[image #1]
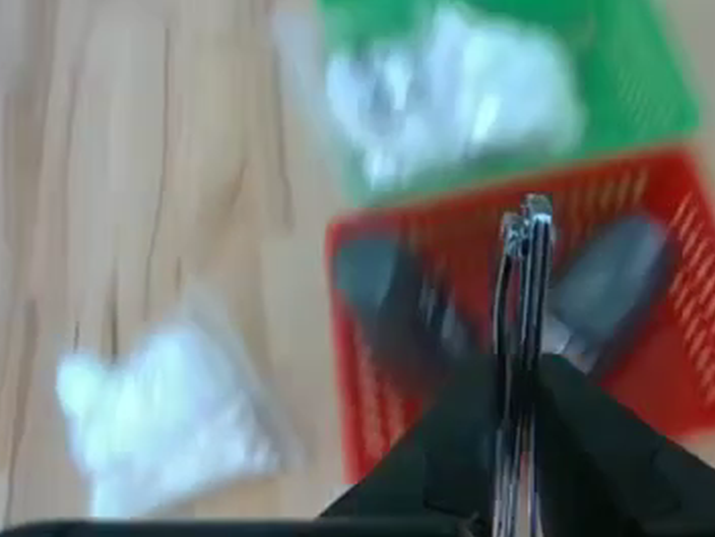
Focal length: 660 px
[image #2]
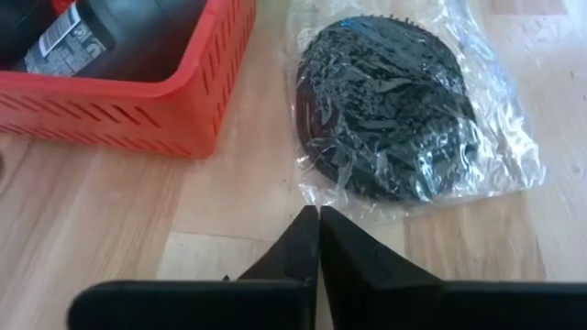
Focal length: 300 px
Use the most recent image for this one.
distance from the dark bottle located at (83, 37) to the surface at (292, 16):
3.8 inches
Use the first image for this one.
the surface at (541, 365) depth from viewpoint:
3.8 inches
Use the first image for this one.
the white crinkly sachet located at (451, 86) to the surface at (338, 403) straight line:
6.0 inches
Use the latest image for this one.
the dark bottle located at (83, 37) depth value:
4.8 inches
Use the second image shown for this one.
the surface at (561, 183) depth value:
4.3 inches
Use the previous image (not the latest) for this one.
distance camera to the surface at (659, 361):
10.4 inches
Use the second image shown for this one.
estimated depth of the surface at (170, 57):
4.9 inches
